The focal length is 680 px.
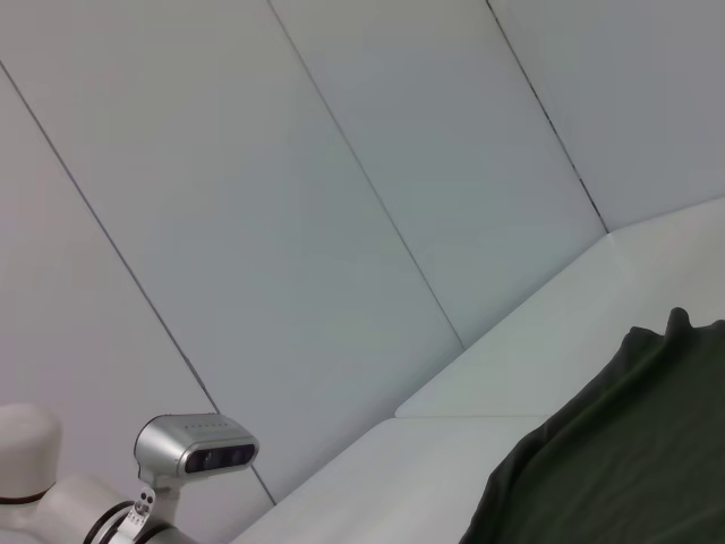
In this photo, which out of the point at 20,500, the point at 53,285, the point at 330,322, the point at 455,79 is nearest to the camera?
the point at 20,500

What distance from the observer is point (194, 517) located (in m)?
0.878

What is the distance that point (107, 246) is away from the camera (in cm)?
88.7

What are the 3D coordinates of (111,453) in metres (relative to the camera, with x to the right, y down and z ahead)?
(-0.316, 0.219, 0.849)

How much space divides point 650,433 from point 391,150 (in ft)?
2.149

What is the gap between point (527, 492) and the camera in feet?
1.871

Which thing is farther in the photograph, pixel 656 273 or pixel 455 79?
pixel 455 79

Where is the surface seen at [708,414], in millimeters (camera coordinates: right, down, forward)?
(266, 109, 543)

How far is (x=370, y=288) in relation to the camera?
1045 millimetres

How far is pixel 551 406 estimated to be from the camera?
722 millimetres

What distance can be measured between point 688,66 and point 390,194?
0.464 meters

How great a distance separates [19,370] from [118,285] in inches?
5.92

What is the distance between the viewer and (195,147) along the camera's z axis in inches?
37.65

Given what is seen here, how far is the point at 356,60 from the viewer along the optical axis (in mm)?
1082

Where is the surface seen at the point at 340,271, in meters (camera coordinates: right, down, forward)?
(-0.043, -0.006, 1.027)

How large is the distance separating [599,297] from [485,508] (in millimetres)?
484

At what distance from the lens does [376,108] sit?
1090 millimetres

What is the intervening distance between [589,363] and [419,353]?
1.115 ft

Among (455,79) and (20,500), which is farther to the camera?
(455,79)

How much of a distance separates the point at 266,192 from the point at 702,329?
597 mm

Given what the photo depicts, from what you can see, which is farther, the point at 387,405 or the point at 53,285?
the point at 387,405

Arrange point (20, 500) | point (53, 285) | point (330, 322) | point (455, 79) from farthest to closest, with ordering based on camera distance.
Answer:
point (455, 79) → point (330, 322) → point (53, 285) → point (20, 500)

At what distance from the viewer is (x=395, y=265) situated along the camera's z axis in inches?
42.13
